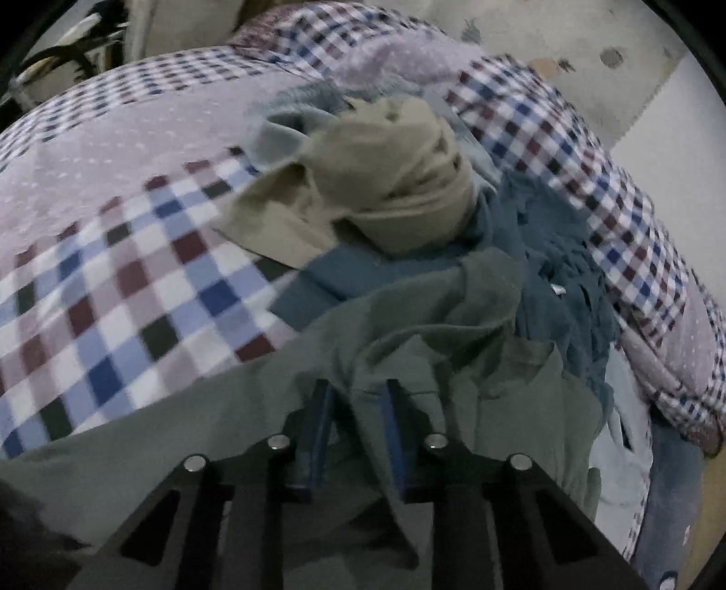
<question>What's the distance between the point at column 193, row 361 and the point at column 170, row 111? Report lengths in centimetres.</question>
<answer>approximately 35.5 cm</answer>
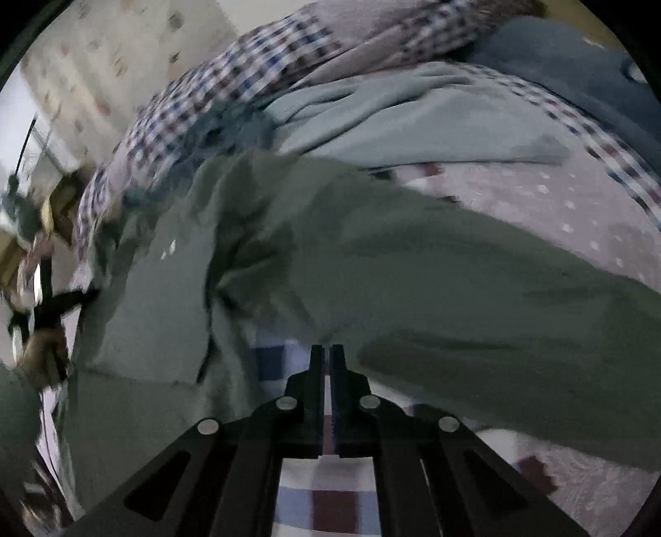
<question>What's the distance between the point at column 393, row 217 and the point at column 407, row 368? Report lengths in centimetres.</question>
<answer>approximately 9.3 cm</answer>
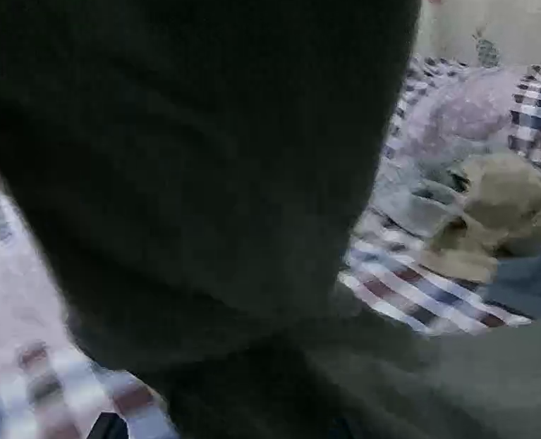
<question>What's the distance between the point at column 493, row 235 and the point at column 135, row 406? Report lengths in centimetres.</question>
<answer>approximately 38.7 cm</answer>
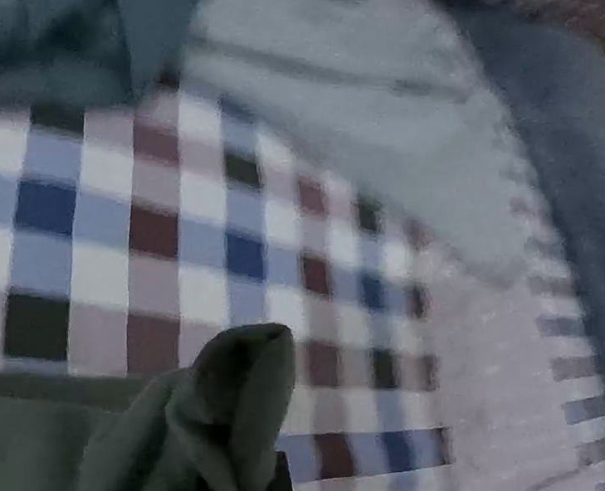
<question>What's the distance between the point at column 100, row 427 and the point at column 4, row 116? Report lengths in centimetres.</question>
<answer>approximately 13.2 cm</answer>
